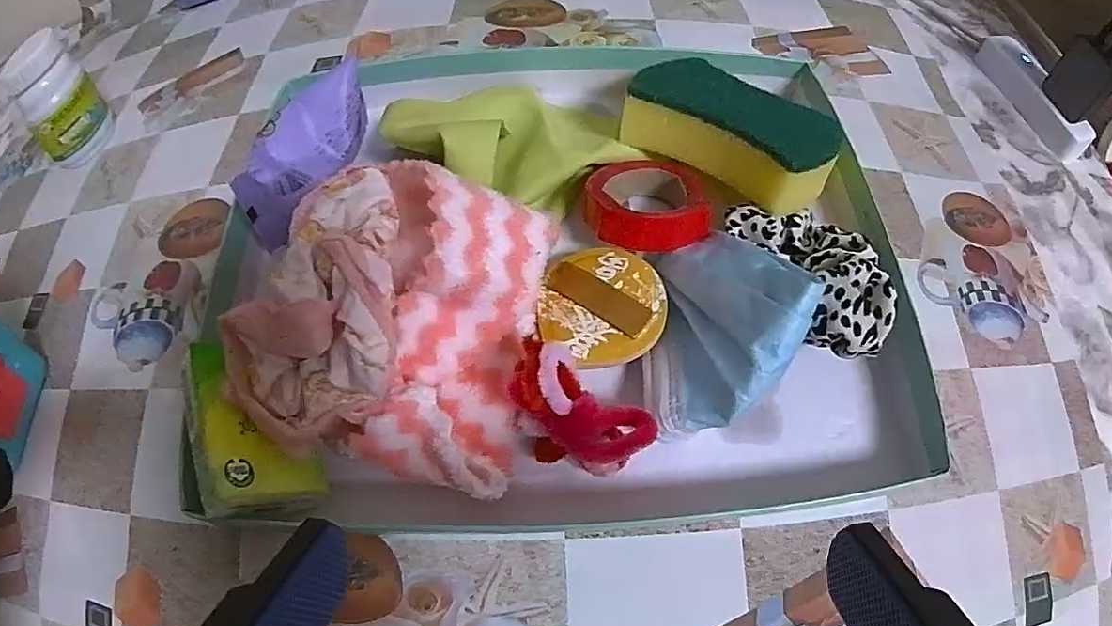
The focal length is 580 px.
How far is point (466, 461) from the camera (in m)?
0.19
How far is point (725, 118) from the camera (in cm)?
22.5
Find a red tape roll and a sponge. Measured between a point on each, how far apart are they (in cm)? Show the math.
Red tape roll: at (674, 219), depth ≈ 21.9 cm
Sponge: at (695, 114), depth ≈ 22.9 cm
Offset in the image plane ≈ 5.2 cm
Depth offset = 22.9 - 21.9 = 1.0 cm
Total distance = √(offset in the image plane² + depth offset²) = √(5.2² + 1.0²) = 5.3 cm
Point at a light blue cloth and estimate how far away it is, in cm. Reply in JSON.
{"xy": [742, 305], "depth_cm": 18.4}
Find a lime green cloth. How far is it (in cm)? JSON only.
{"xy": [533, 156], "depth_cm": 24.0}
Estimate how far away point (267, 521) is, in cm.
18.7
